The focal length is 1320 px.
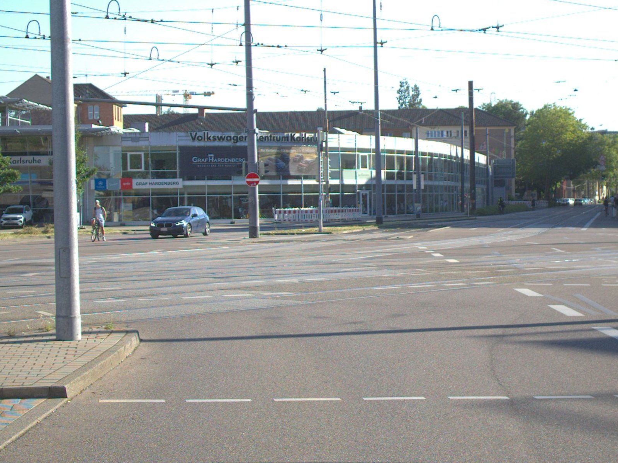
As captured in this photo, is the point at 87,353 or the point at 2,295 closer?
the point at 87,353

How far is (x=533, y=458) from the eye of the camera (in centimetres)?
816

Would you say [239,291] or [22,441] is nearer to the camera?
[22,441]

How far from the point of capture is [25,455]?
8.11 meters

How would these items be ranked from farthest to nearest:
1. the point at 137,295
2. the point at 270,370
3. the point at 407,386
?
the point at 137,295, the point at 270,370, the point at 407,386

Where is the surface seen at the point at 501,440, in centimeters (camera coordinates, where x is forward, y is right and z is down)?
(882, 128, 138)

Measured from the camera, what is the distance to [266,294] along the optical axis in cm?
2181

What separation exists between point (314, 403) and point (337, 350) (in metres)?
3.81

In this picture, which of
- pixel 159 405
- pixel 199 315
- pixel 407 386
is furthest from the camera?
pixel 199 315

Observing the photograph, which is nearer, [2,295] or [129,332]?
[129,332]

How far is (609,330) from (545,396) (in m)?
5.84

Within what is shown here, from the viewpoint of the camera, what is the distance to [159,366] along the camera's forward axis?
41.5ft

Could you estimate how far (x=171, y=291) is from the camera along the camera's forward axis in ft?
75.2

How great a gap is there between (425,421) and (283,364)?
3.54 meters

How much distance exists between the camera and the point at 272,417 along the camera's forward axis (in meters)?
9.77

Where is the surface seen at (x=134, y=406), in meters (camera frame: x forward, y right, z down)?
(10.24, -1.35, 1.34)

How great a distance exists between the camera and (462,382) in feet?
38.7

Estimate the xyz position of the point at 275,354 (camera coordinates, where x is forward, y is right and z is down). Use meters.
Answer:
(13.78, -0.35, 1.27)

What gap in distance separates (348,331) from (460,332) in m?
1.38

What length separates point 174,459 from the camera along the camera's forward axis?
26.6 feet

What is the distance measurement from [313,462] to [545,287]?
15488 millimetres

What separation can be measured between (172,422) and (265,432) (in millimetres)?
740

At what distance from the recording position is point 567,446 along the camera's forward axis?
28.2 ft
